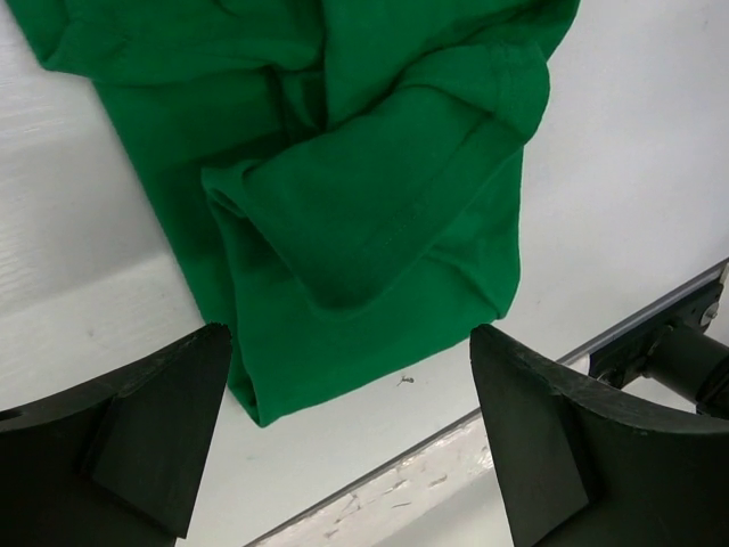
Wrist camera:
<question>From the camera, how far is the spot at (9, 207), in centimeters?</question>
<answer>15 cm</answer>
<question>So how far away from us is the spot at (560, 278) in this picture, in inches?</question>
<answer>13 in</answer>
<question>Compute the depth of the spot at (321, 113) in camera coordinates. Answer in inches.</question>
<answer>6 in</answer>
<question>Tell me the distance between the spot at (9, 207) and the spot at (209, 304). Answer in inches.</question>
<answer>3 in</answer>
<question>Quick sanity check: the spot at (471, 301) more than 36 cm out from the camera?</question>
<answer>no</answer>
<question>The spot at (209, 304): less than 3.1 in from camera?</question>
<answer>no</answer>
